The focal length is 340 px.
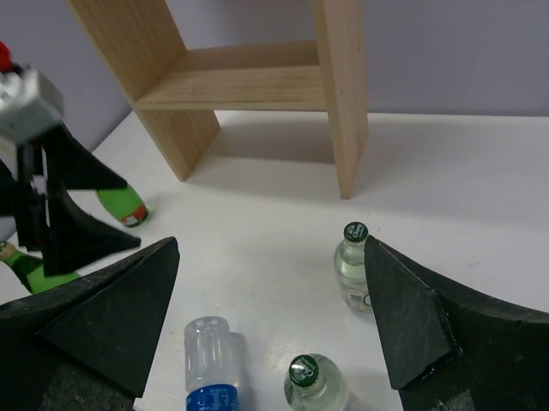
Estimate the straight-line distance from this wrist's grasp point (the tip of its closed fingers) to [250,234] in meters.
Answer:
0.490

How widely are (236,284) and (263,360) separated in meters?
0.136

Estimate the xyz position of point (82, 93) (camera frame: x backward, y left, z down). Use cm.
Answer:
(-94.1, 55.9, -31.1)

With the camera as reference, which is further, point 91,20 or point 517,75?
point 517,75

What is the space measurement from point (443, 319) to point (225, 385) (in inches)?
16.42

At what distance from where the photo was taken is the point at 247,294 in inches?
21.81

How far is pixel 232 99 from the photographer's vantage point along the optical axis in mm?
548

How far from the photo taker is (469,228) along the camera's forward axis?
53.6 centimetres

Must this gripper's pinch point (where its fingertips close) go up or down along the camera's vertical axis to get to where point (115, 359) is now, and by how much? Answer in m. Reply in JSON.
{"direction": "down", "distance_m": 0.026}

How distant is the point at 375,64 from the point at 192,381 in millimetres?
664

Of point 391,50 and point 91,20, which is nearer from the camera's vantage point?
point 91,20

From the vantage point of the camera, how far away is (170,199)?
755 mm

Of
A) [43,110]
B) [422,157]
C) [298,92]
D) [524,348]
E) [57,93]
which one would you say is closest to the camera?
[524,348]

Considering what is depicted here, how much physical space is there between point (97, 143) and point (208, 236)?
1.932 feet

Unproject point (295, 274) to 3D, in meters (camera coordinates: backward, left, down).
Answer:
(-0.557, -0.024, 0.117)

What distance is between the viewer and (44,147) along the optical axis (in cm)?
32.4

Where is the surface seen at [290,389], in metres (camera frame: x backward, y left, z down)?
(-0.318, -0.009, 0.177)

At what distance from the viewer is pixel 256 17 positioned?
0.711 metres

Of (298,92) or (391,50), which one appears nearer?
(298,92)

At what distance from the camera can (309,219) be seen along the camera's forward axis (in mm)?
624

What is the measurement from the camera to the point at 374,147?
27.84 inches

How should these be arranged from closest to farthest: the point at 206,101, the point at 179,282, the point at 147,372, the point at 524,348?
the point at 524,348, the point at 147,372, the point at 206,101, the point at 179,282

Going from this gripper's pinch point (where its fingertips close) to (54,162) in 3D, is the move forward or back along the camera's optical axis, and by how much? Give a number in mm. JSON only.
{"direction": "forward", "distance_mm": 189}

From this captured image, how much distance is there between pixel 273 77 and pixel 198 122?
0.301 meters

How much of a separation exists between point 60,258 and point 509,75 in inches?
30.07

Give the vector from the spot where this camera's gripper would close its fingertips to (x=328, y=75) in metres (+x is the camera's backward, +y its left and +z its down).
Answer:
(-0.303, -0.068, -0.191)

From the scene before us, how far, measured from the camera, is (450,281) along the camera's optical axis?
3.66 inches
